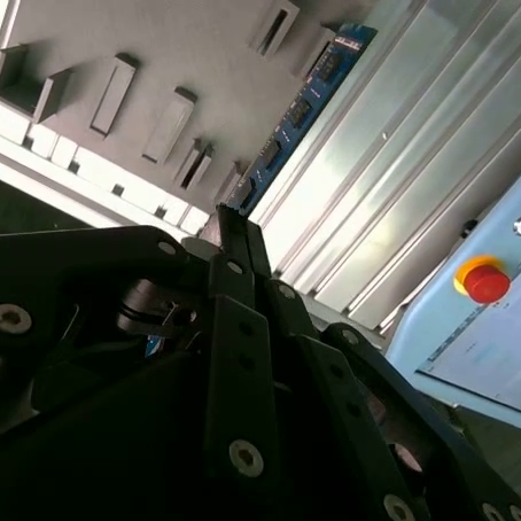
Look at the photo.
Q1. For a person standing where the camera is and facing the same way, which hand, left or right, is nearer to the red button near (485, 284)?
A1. right

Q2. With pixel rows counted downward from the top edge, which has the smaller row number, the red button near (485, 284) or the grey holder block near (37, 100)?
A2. the grey holder block

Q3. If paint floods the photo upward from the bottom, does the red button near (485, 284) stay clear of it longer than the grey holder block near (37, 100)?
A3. no

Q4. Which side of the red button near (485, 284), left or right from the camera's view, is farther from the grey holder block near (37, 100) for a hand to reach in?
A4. right

